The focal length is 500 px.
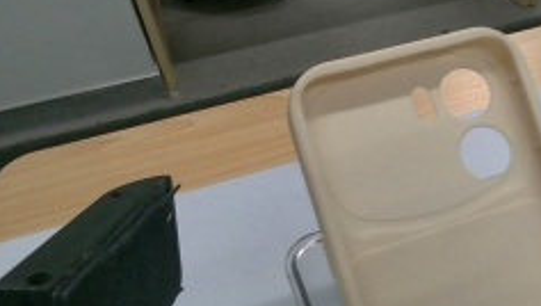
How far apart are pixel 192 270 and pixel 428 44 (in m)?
0.153

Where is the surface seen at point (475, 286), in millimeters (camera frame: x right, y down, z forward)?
(65, 42, 148)

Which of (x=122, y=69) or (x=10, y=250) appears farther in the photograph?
(x=122, y=69)

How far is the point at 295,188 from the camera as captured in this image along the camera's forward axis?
10.63 inches

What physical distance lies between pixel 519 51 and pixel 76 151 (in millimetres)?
289

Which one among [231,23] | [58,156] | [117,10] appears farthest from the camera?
[231,23]

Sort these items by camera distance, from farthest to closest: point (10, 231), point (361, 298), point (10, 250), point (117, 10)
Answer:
1. point (117, 10)
2. point (10, 231)
3. point (10, 250)
4. point (361, 298)

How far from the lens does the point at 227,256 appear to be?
244mm

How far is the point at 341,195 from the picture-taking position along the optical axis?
0.155 meters

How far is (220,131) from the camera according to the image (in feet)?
1.131

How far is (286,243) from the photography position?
0.245 m

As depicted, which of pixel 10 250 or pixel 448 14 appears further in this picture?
pixel 448 14

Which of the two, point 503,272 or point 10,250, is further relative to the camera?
point 10,250

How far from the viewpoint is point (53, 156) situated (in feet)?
1.149

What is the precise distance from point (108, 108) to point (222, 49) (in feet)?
1.323

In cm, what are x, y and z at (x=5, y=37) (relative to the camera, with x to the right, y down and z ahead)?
(-60.3, -26.5, 123.3)

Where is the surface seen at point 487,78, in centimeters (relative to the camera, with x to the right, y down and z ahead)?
(7.3, -2.5, 15.9)

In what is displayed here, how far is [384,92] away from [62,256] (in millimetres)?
117

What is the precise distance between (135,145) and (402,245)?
238mm

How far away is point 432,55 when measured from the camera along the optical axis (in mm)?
158

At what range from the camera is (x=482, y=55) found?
159 millimetres

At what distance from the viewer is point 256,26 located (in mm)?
1659

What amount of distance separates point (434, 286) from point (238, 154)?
19.6 centimetres
